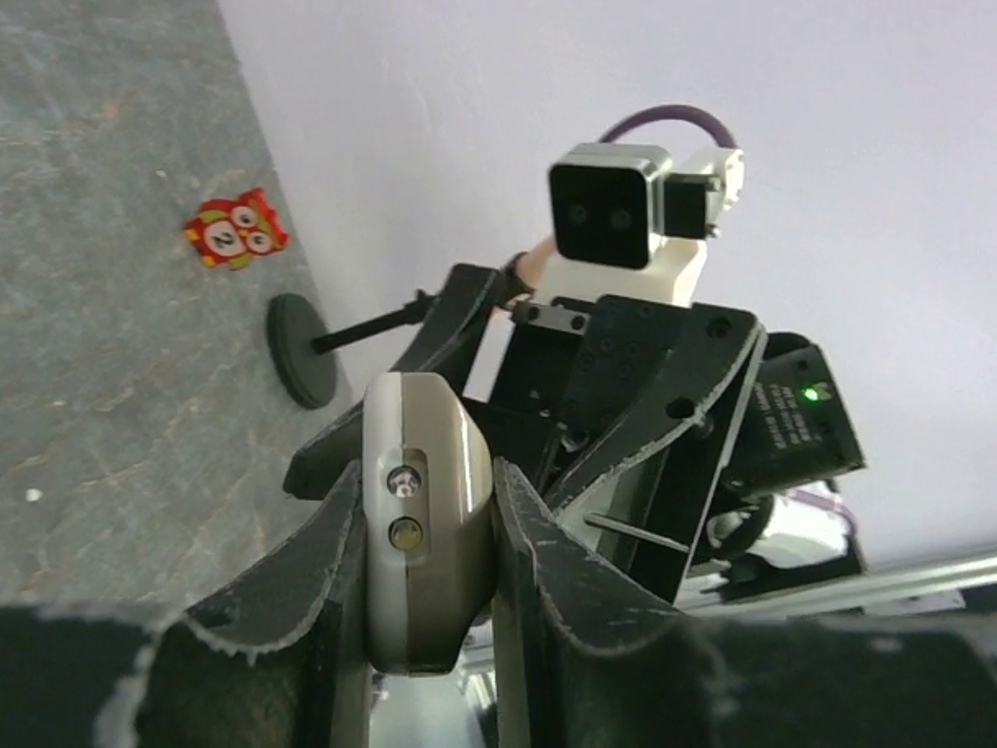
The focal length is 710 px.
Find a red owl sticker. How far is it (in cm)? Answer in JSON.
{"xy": [235, 233], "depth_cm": 54.7}
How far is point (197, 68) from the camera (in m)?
0.64
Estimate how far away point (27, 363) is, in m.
0.36
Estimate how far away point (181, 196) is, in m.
0.56
